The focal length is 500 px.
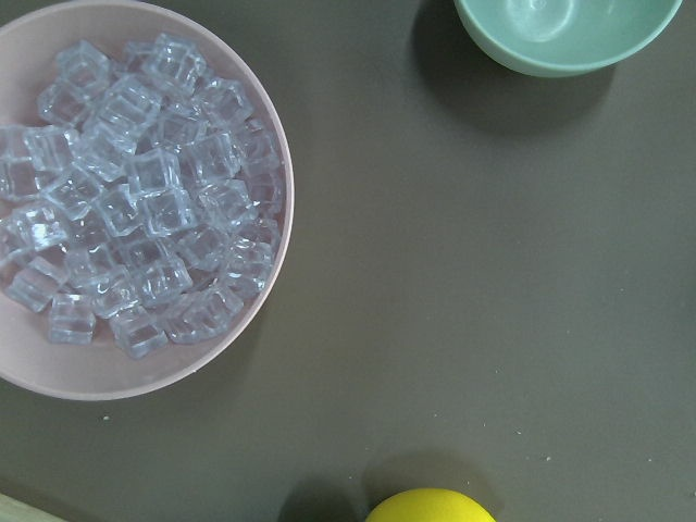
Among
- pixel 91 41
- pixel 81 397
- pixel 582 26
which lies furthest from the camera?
pixel 582 26

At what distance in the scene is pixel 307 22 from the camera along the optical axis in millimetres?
344

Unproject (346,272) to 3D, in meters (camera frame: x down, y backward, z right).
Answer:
(0.009, -0.339, -0.002)

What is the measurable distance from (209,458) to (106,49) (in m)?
0.262

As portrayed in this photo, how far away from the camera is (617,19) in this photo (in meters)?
0.309

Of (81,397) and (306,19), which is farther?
(306,19)

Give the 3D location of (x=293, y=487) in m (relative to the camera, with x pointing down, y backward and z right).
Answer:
(0.153, -0.338, -0.038)

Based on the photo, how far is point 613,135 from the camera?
33.3cm

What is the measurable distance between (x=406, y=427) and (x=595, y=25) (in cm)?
28.7

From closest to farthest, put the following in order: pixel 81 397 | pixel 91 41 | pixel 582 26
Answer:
pixel 81 397, pixel 91 41, pixel 582 26

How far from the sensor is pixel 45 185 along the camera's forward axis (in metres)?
0.292

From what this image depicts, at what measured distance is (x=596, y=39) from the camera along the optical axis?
312 mm

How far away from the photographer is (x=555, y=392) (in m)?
0.331

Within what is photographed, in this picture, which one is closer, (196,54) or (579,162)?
(196,54)

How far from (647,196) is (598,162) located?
3.9 cm

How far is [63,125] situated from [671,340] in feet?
1.312

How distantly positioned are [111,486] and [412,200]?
0.930 ft

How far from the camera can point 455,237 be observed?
336 mm

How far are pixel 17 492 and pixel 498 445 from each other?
331 mm

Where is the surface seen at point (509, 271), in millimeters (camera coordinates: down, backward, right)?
(8, -334, 106)

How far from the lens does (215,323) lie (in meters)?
0.282

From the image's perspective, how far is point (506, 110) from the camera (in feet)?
1.104

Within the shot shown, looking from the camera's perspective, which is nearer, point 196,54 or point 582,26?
point 196,54
